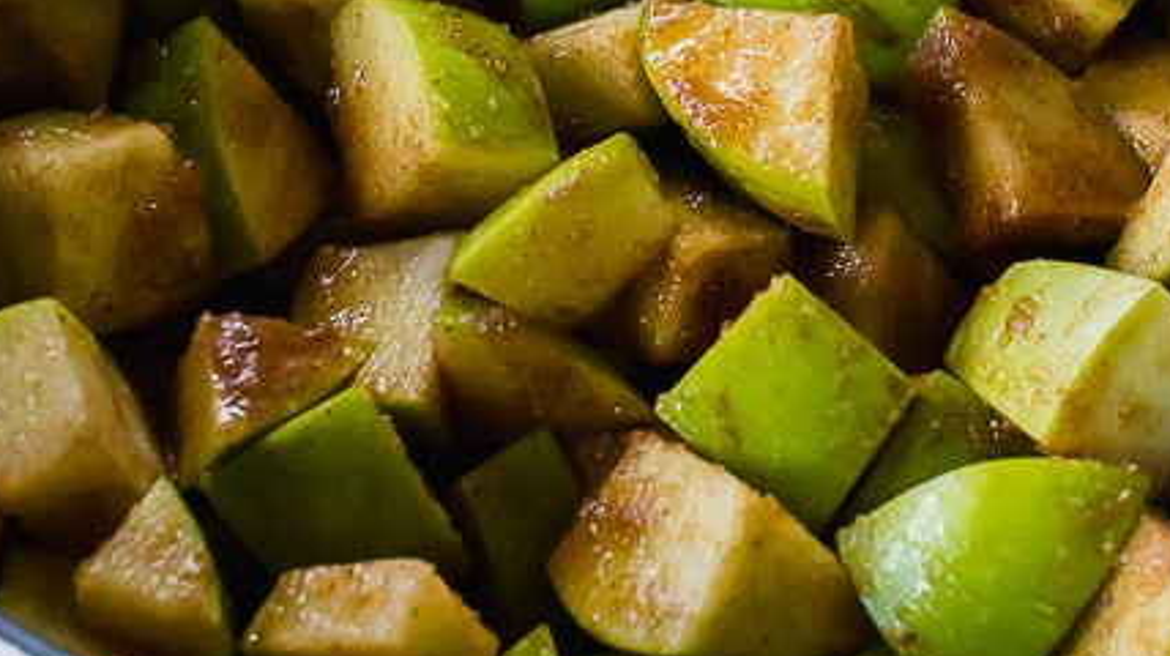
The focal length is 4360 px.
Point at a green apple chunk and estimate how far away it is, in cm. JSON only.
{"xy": [701, 567], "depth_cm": 41.6}
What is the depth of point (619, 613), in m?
0.420
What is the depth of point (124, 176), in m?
0.445
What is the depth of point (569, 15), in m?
0.486
